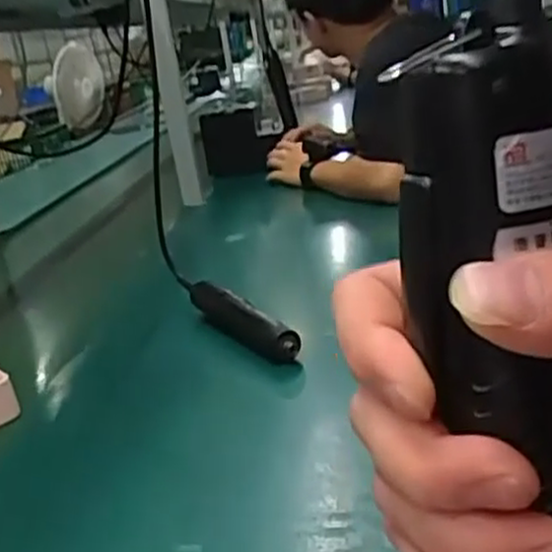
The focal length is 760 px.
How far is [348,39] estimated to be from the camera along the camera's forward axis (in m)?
1.41

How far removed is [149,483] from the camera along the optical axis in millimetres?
761

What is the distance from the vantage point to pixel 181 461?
0.75m

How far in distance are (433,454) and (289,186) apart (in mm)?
1323

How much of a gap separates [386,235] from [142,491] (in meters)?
0.69

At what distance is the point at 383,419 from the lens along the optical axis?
0.19m

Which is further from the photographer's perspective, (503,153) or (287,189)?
(287,189)

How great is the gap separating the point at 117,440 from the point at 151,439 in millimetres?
33

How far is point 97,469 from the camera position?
75.6 centimetres

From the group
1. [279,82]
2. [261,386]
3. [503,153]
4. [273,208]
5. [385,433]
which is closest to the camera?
[503,153]

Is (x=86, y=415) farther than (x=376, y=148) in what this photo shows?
No

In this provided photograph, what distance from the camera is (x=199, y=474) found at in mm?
759

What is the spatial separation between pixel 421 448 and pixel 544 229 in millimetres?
58

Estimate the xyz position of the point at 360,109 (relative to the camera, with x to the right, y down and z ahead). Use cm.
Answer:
(14.4, -28.4, 133.0)

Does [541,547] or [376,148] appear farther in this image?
[376,148]

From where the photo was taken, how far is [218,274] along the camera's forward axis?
1.29m

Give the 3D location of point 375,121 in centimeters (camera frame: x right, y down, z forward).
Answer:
(17.3, -27.0, 136.3)

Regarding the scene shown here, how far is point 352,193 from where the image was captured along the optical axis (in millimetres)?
1327

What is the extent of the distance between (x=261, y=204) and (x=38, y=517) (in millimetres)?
786

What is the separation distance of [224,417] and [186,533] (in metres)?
0.14

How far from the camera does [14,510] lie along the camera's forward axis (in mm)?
756

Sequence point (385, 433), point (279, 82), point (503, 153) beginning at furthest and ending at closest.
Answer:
point (279, 82) → point (385, 433) → point (503, 153)

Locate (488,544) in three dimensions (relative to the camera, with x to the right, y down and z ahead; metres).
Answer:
(0.051, 0.065, 0.182)
